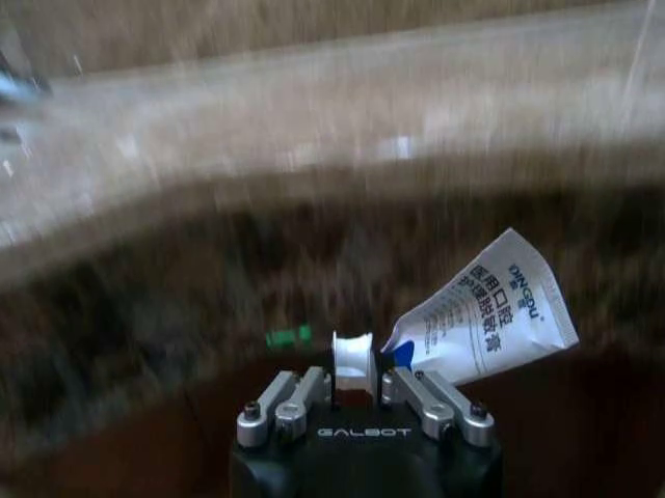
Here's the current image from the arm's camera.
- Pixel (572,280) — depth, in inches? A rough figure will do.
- 13 inches
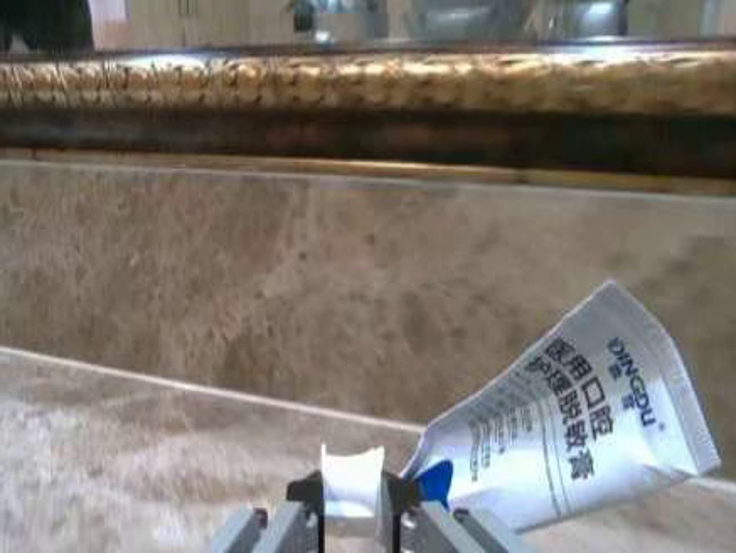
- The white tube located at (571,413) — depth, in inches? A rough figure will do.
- 7 inches
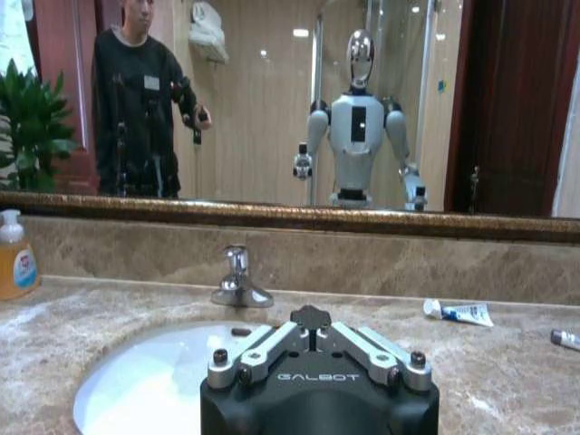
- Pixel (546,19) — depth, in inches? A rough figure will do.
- 54 inches
